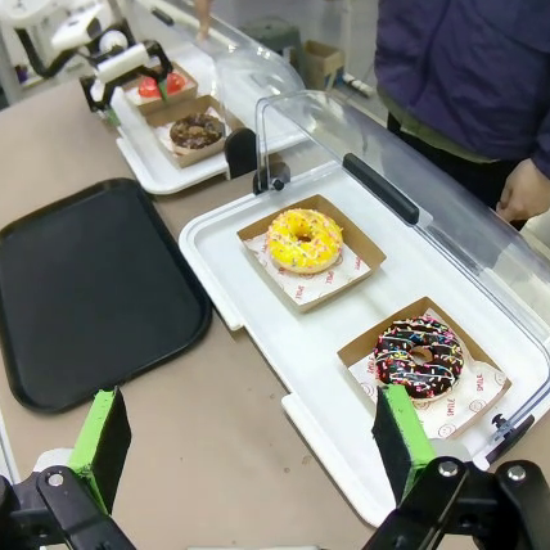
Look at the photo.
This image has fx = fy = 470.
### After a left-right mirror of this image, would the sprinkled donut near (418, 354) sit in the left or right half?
left

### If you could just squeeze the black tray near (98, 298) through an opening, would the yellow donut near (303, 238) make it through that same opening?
yes

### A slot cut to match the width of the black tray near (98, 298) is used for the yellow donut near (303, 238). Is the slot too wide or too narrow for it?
too wide

